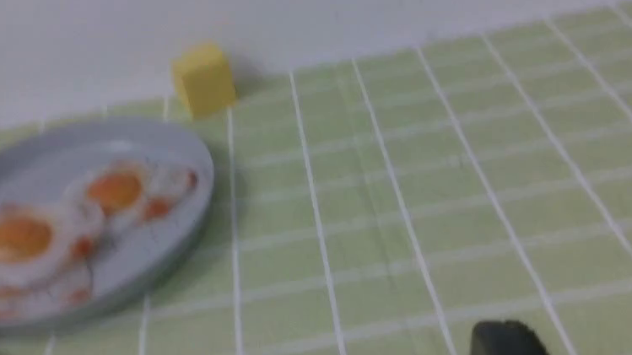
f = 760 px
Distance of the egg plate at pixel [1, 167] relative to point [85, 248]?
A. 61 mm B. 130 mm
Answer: B
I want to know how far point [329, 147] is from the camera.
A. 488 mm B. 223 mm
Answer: A
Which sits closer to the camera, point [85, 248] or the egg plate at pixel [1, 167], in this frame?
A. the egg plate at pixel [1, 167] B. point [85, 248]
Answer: B
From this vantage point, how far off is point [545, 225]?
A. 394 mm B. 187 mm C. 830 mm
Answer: A
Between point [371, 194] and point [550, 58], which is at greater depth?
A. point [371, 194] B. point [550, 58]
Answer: B
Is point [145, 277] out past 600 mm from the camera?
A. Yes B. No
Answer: B
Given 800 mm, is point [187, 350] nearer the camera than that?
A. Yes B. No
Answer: A
